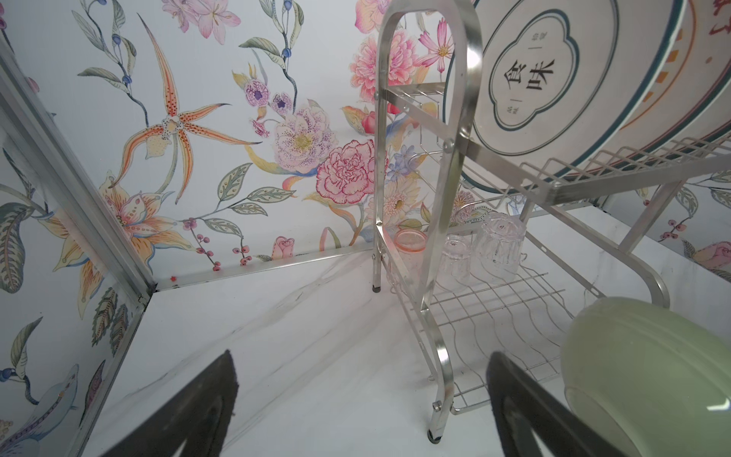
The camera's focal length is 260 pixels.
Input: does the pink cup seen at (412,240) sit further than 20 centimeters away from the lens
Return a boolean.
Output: True
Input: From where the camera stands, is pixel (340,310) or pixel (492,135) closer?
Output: Pixel (492,135)
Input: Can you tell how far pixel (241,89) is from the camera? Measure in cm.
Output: About 40.7 centimeters
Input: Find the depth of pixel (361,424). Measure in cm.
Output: About 33.0 centimeters
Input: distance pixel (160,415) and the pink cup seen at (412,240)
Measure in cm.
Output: About 37.1 centimeters
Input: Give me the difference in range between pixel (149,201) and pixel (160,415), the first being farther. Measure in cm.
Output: About 38.5 centimeters
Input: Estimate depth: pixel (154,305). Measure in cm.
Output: About 46.7 centimeters
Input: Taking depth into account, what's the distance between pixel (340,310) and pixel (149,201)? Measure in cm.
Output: About 38.3 centimeters
